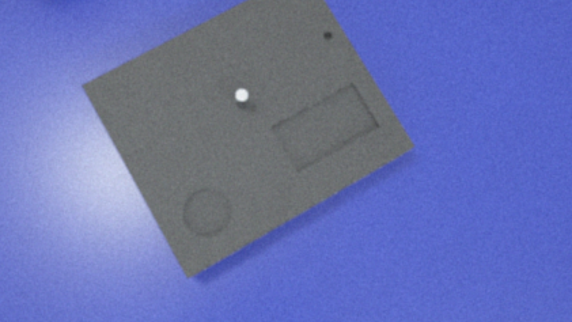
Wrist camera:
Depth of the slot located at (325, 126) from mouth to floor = 4 mm
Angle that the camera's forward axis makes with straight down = 11°
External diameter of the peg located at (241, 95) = 7 mm
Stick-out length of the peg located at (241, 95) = 18 mm
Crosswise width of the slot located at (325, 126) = 32 mm
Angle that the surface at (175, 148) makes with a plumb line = 90°
